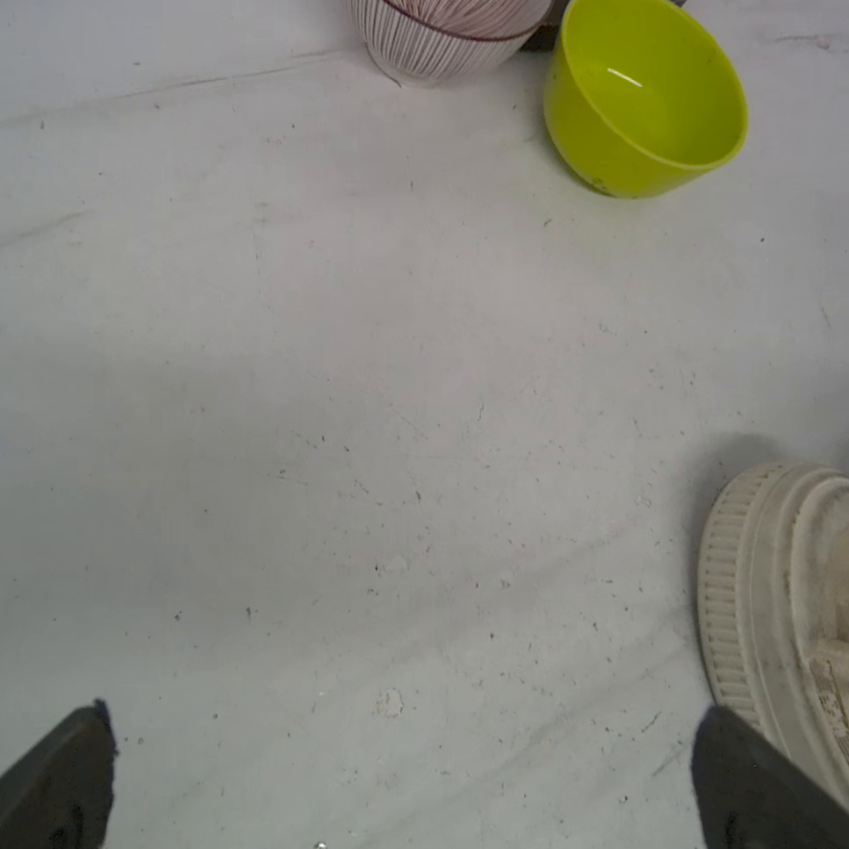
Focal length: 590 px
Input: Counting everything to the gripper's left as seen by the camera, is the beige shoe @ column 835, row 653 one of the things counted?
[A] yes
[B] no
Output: B
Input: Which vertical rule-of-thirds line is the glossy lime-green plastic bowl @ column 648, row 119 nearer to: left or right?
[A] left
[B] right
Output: B
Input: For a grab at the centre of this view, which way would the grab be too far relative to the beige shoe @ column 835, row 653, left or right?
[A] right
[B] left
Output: B
